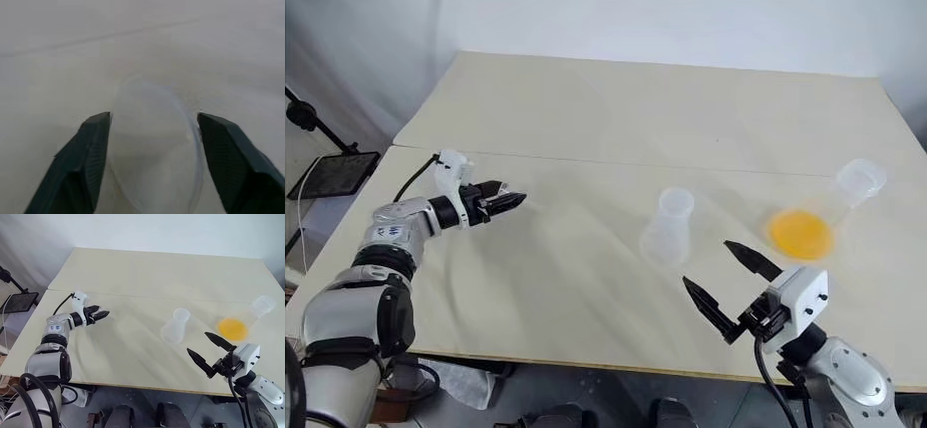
From the camera, how far is the funnel at (154,155)? Reply in plain English. Answer: The funnel at (154,155) lies at roughly 10.8 centimetres from the camera.
How far is the funnel at (154,155) away from the spot at pixel (68,149)? Reply in plain English. Answer: The distance separating the funnel at (154,155) and the spot at pixel (68,149) is roughly 5.8 centimetres.
delta depth the spot at pixel (164,151) vs the spot at pixel (68,149)? Reply in plain English. Answer: Taking the spot at pixel (68,149) as the reference, the spot at pixel (164,151) is farther away by 4.6 centimetres.
I want to know how far the spot at pixel (203,121) is from the camera. Reply in plain English. Answer: The scene depth at the spot at pixel (203,121) is 9.2 centimetres.
From the camera's point of view, which is nearer: the spot at pixel (141,172) or the spot at pixel (105,147)? Reply in plain English. Answer: Of the spot at pixel (141,172) and the spot at pixel (105,147), the lower depth value goes to the spot at pixel (105,147).
Quick check: how far is the spot at pixel (203,121) from the spot at pixel (228,135)? Reply in plain English. Answer: The distance from the spot at pixel (203,121) to the spot at pixel (228,135) is 2.4 centimetres.
